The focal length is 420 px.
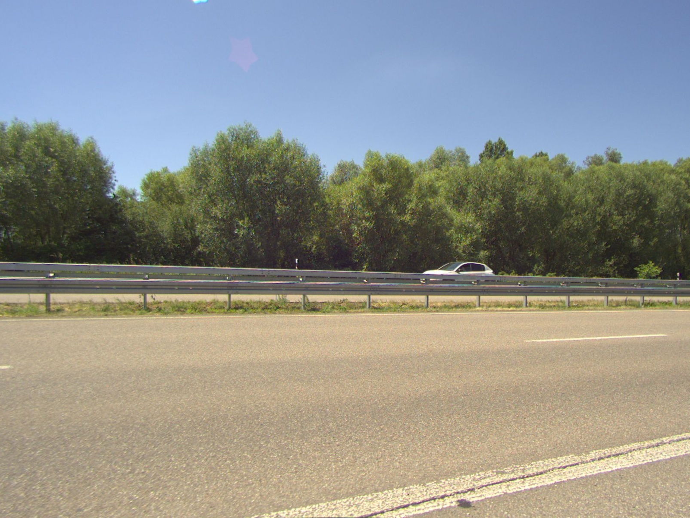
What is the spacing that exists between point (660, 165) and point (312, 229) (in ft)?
151

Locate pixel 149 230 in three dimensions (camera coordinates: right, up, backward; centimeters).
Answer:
(-1328, 186, -2866)

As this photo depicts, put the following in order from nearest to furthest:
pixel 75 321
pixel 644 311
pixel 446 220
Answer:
pixel 75 321, pixel 644 311, pixel 446 220

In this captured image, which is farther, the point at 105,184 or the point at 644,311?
the point at 105,184

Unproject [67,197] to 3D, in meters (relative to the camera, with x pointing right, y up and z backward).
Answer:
(-17.65, 3.72, -26.81)

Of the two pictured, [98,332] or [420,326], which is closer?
[98,332]

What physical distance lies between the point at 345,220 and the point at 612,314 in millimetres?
24348

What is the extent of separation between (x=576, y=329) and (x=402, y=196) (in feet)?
72.5

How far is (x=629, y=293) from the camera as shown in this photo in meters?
18.1

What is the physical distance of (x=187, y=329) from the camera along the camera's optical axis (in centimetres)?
742

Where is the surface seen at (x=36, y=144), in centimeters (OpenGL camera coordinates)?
(-1782, 633, -2440)

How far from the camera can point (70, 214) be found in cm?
2627

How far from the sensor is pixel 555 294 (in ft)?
60.0

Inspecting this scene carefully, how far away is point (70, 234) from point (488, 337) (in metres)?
28.7

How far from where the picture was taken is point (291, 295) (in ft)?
45.2

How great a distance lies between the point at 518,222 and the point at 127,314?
35.9m

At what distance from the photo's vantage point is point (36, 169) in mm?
24828

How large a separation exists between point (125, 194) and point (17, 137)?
271 inches

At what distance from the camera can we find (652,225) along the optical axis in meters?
43.8

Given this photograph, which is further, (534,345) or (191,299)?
(191,299)

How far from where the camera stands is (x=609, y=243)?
44279 millimetres

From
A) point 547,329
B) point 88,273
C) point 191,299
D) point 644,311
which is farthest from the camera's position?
point 644,311

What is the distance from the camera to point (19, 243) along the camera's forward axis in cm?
2657
